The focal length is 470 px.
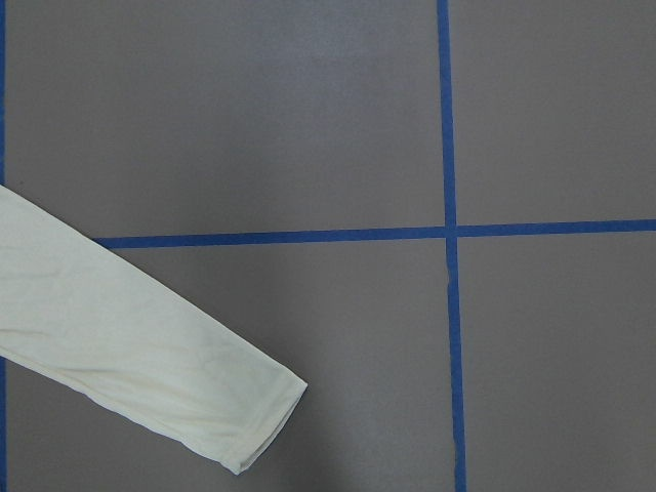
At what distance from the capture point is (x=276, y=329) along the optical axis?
1.362ft

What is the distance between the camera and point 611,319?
409mm

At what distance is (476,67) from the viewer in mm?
416

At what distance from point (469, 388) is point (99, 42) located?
1.471 ft

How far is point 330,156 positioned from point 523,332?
0.227 m

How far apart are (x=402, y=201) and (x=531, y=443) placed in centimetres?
23.7

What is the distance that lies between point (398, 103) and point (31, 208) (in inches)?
13.32

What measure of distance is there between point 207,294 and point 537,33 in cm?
37.0

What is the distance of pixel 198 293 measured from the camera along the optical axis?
1.369 ft

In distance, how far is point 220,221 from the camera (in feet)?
1.371

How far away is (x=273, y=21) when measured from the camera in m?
0.421

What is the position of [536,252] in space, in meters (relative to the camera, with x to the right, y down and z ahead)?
(0.180, 0.007, 0.412)

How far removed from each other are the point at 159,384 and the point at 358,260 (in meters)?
0.205

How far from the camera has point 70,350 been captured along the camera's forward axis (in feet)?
1.368

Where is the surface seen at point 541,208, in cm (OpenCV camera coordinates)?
(18.5, -3.1, 41.2)

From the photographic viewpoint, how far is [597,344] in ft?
1.342

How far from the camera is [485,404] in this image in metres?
0.410

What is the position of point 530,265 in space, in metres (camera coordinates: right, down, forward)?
(0.175, 0.019, 0.412)
